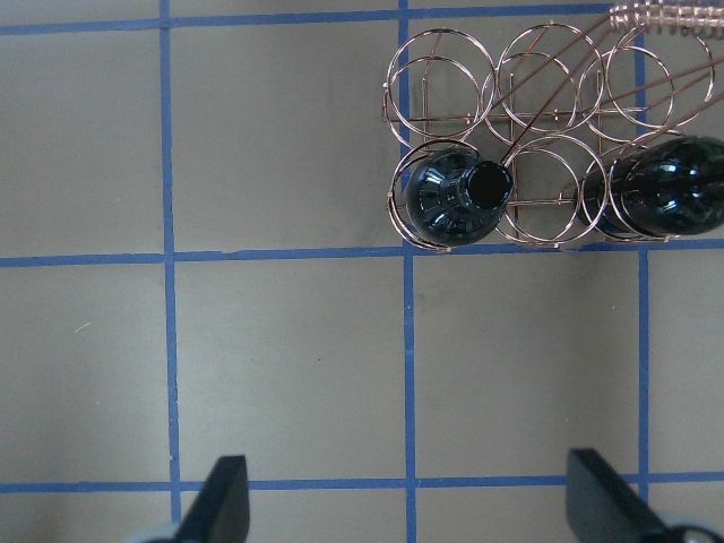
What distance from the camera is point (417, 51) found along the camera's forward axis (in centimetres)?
52.7

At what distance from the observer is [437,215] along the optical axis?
1.176 ft

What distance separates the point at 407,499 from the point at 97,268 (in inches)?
15.67

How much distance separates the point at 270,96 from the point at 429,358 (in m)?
0.310

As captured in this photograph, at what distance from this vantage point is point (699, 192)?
1.153 feet

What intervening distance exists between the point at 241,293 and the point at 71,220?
0.190m

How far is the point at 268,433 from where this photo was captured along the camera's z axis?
1.769ft

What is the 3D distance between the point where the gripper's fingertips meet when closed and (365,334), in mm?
375

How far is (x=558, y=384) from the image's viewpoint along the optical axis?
533 millimetres

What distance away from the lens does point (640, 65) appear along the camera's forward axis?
1.718 feet

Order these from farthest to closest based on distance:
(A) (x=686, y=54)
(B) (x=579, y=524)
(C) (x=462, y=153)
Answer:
(A) (x=686, y=54)
(C) (x=462, y=153)
(B) (x=579, y=524)

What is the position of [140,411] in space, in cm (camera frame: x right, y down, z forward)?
(-23.6, 14.8, 54.0)

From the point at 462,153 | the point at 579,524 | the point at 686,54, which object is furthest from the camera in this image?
the point at 686,54

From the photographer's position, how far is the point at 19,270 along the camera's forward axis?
1.764 ft

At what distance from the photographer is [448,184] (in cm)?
34.6

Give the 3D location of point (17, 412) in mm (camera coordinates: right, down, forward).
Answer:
(-367, 151, 542)

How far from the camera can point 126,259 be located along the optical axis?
536mm

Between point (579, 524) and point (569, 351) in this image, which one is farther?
point (569, 351)

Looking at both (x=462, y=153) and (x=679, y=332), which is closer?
(x=462, y=153)

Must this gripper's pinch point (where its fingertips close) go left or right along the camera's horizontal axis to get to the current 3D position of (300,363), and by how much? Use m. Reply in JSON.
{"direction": "left", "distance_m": 0.081}

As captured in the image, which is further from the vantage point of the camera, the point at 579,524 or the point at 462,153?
the point at 462,153

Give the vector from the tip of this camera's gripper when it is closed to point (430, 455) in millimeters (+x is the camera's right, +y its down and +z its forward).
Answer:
(52, 132, 377)

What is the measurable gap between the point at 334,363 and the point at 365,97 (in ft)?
0.893

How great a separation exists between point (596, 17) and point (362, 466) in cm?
51.5

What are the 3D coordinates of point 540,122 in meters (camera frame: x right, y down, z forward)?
(0.173, -0.147, 0.527)

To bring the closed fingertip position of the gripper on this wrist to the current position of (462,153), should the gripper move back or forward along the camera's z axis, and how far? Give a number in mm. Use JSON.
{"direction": "forward", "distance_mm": 210}

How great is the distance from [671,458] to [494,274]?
0.263 m
